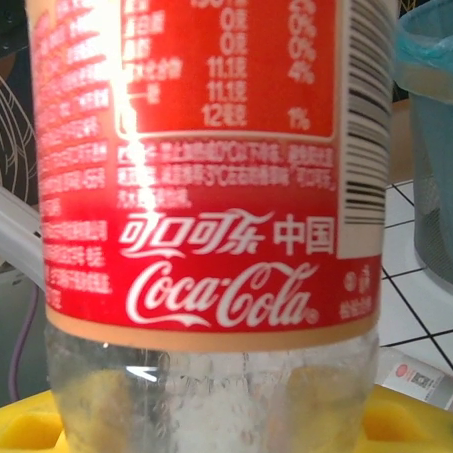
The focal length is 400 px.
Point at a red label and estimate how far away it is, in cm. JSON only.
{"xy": [190, 117], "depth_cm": 5.0}
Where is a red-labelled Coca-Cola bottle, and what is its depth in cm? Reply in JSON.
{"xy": [212, 132], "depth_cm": 5.0}
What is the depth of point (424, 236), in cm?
44.6
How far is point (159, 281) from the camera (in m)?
0.052
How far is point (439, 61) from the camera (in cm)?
30.5
